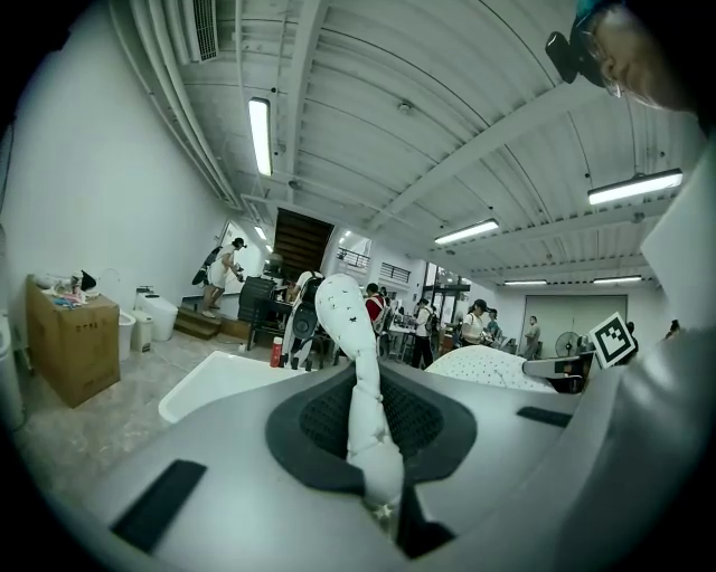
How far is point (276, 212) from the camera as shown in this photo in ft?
10.395

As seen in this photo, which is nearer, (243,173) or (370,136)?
(370,136)

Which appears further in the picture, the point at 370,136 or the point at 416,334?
the point at 416,334

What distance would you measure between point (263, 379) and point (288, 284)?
277.4 cm

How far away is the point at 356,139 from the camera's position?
1.526 m

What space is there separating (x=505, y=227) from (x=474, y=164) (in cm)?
145.0

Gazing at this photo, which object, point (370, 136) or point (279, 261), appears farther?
point (279, 261)

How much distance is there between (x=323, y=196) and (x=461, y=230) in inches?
93.28

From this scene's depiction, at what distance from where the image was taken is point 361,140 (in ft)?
5.022

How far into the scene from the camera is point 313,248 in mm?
3915

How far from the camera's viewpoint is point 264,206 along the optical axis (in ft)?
10.484

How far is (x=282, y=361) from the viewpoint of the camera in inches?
41.20

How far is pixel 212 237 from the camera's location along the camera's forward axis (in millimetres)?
2786

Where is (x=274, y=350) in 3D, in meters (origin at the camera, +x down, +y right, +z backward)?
(0.463, -0.583, -1.018)

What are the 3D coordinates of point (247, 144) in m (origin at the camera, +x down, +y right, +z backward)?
(-1.866, -1.535, -1.641)

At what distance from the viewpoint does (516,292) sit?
418.8 centimetres

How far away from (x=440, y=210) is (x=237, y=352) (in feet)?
12.305

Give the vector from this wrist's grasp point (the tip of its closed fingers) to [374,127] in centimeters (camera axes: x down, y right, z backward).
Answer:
(-160.7, 12.4, -123.2)

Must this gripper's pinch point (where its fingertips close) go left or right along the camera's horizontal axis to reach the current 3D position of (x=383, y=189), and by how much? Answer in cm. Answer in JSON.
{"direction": "right", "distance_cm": 32.2}

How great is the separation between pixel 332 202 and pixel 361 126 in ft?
5.507

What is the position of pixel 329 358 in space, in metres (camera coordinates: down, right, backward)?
(1.317, -0.544, -2.727)

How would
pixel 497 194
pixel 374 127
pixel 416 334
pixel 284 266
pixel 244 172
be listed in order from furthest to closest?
pixel 284 266 > pixel 416 334 > pixel 244 172 > pixel 497 194 > pixel 374 127

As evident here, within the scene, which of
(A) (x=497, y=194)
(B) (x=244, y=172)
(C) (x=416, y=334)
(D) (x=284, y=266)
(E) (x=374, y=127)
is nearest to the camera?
(E) (x=374, y=127)

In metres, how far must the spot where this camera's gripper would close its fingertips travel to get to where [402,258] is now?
4.930

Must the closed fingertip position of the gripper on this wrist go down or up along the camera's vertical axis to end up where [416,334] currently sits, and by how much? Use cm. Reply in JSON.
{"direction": "down", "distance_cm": 103.8}

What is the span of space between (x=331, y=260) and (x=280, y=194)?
165.4cm

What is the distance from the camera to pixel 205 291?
2.416m
